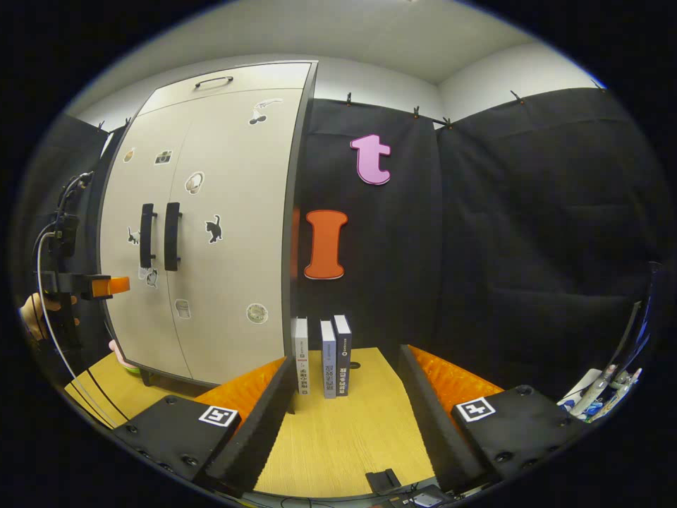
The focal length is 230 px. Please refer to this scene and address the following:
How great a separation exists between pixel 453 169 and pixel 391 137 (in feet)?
1.081

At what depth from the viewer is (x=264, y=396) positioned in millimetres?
87

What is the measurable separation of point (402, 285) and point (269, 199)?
74.1 centimetres

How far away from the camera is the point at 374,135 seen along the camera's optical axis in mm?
867

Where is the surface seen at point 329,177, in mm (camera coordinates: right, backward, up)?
(-35, -830, 336)

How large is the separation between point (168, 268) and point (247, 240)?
0.400 ft

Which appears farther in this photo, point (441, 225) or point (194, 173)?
point (441, 225)

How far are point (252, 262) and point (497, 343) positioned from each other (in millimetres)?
880

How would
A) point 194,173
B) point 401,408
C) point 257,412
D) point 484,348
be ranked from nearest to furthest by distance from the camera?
point 257,412
point 194,173
point 401,408
point 484,348

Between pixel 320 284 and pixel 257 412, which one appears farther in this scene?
pixel 320 284

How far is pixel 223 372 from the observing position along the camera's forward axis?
0.278 m

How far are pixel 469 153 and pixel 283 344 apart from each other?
3.498 ft

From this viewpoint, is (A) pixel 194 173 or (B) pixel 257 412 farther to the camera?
(A) pixel 194 173

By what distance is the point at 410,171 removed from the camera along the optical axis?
0.887 meters

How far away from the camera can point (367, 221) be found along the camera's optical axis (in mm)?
853

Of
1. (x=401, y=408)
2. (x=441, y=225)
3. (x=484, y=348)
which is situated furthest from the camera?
(x=441, y=225)

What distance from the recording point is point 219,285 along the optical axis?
0.268m

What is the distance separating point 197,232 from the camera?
26.0 cm

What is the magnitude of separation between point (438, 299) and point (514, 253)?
41.1 centimetres

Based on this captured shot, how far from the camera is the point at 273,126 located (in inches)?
10.85

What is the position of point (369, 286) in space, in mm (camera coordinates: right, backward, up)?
(123, -871, -142)

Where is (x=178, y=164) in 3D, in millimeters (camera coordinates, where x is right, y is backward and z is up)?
(-240, -253, 155)

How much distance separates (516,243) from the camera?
621 millimetres
